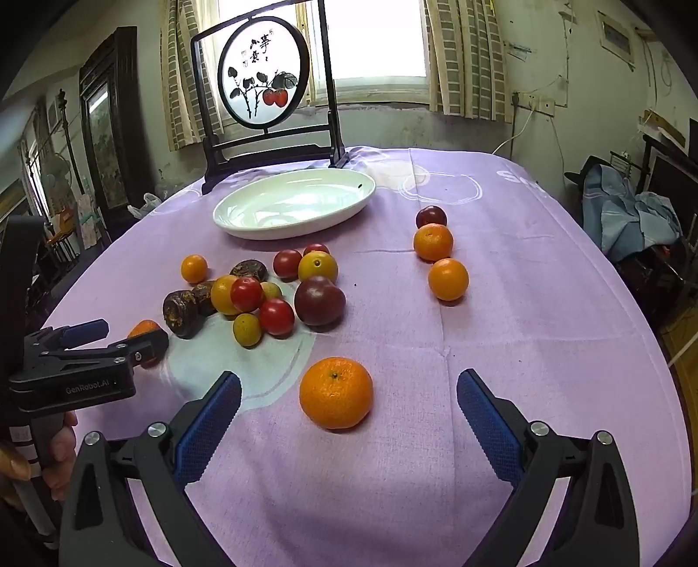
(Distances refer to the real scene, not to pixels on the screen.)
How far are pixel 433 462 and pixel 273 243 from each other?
0.301 meters

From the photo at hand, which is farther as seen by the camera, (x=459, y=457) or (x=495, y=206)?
(x=495, y=206)

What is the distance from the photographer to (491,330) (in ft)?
0.649

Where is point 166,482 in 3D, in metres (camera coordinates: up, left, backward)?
(-0.046, 0.046, -0.043)

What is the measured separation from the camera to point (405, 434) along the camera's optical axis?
14.8cm

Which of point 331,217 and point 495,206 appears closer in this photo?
point 331,217

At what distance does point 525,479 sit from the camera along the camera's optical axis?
4.5 cm

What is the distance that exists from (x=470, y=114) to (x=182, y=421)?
108.5 centimetres

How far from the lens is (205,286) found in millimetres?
248

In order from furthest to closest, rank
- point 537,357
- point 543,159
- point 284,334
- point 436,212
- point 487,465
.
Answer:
point 543,159, point 436,212, point 284,334, point 537,357, point 487,465

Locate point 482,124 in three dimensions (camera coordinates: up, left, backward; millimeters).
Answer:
(743, -568, -875)

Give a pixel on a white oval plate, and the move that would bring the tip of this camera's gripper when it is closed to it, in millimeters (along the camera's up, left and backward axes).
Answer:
(288, 233), offset (111, 73, -175)

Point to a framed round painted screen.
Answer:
[262, 72]

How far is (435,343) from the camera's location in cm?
19.9

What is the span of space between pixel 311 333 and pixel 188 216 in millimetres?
426

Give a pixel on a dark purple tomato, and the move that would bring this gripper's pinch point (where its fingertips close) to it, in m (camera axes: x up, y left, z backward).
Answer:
(319,301), offset (0.033, 0.024, -0.077)

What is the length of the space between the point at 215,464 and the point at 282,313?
127 mm

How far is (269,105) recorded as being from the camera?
475 millimetres

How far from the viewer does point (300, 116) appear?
101.5cm

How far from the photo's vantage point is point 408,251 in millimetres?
298
